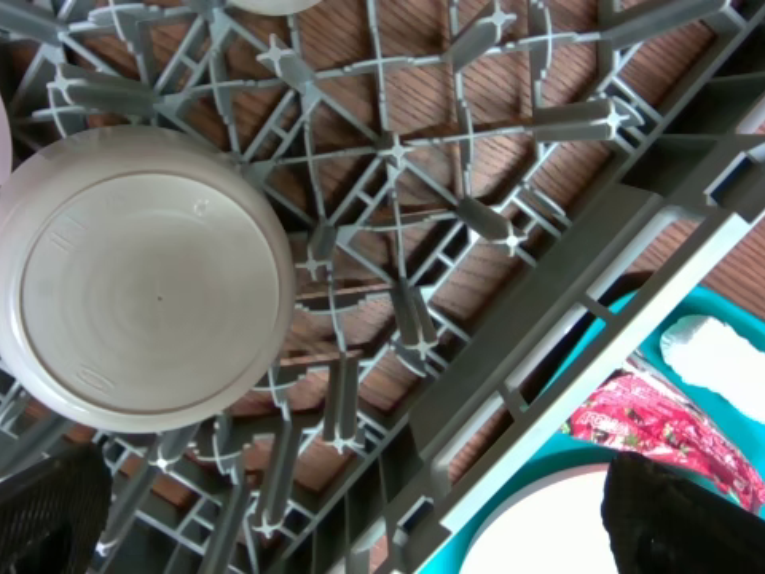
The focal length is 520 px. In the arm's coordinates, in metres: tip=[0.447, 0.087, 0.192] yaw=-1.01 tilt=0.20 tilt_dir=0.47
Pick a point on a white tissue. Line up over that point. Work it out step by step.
White tissue: pixel (713, 357)
Where the gripper would land: (350, 262)
Gap right in the image ≈ 0.191 m
Gap up in the image ≈ -0.044 m
Image right, in the arm's axes = (cos(yaw), sin(yaw)) = (cos(-1.01), sin(-1.01)) = (0.532, -0.847)
Image up, in the arm's axes = (-sin(yaw), cos(yaw)) = (0.847, 0.532)
Move = gap right · image right + gap up · image up = 0.191 · (0.532, -0.847) + (-0.044) · (0.847, 0.532) = (0.064, -0.185) m
New position = tip + move = (0.447, 0.087) + (0.064, -0.185) = (0.511, -0.098) m
Length of the move = √(0.064² + (-0.185)²) = 0.196 m
Lined up before the move (within 0.02 m)? 0.196 ≥ 0.02, so no
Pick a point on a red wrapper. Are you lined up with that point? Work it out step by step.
Red wrapper: pixel (638, 416)
Where the gripper would land: (350, 262)
Gap right in the image ≈ 0.166 m
Gap up in the image ≈ -0.088 m
Image right, in the arm's axes = (cos(yaw), sin(yaw)) = (cos(-1.01), sin(-1.01)) = (0.532, -0.847)
Image up, in the arm's axes = (-sin(yaw), cos(yaw)) = (0.847, 0.532)
Move = gap right · image right + gap up · image up = 0.166 · (0.532, -0.847) + (-0.088) · (0.847, 0.532) = (0.014, -0.187) m
New position = tip + move = (0.447, 0.087) + (0.014, -0.187) = (0.461, -0.100) m
Length of the move = √(0.014² + (-0.187)²) = 0.188 m
Lined up (within 0.02 m)? 0.188 ≥ 0.02, so no
